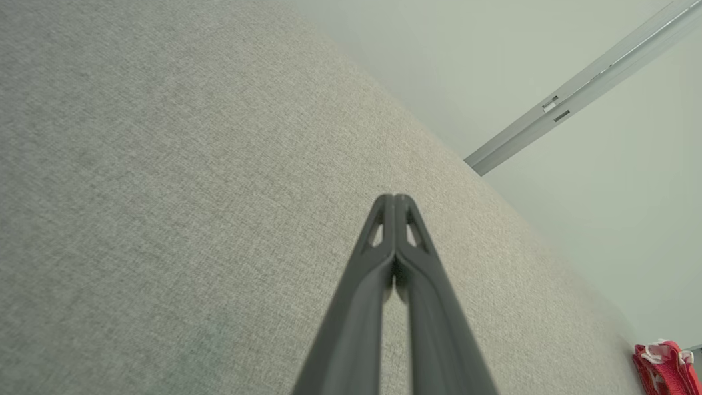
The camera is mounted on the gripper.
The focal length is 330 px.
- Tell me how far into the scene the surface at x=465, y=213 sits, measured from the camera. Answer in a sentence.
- The distance from the camera to the surface at x=465, y=213 is 34.7 cm.
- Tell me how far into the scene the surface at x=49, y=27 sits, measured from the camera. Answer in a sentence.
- The distance from the camera to the surface at x=49, y=27 is 17.9 cm.
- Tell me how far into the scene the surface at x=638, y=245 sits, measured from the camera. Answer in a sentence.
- The distance from the camera to the surface at x=638, y=245 is 78.9 cm.
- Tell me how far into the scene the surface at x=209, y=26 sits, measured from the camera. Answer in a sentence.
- The distance from the camera to the surface at x=209, y=26 is 26.0 cm.
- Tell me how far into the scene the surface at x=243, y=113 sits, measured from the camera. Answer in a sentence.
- The distance from the camera to the surface at x=243, y=113 is 22.9 cm.
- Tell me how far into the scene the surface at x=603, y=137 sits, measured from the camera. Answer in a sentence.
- The distance from the camera to the surface at x=603, y=137 is 66.6 cm.
